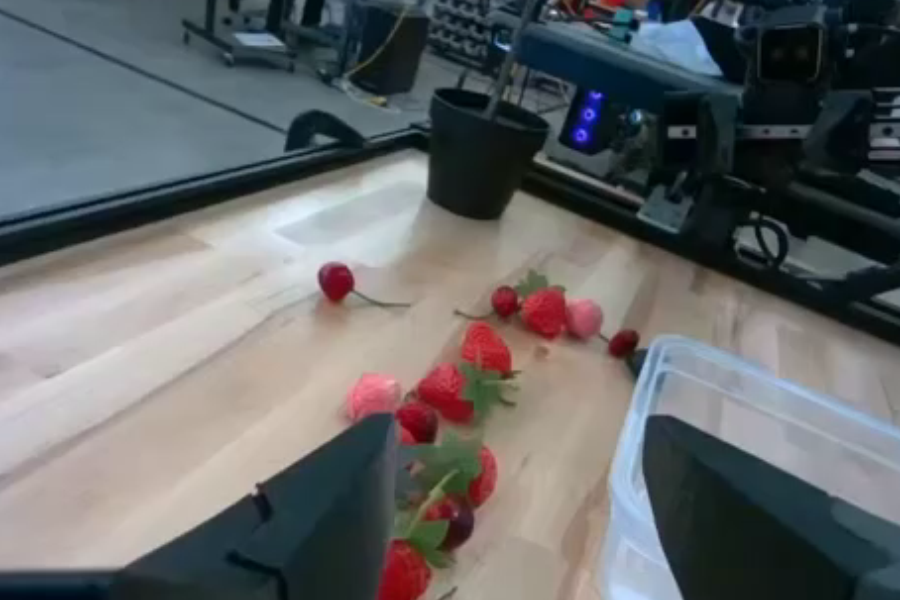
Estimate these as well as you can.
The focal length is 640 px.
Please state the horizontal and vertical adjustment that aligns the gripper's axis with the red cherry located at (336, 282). Left: 0.093 m / down: 0.055 m
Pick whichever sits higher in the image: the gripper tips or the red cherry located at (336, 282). The red cherry located at (336, 282)
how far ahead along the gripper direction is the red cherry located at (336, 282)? 0.302 m
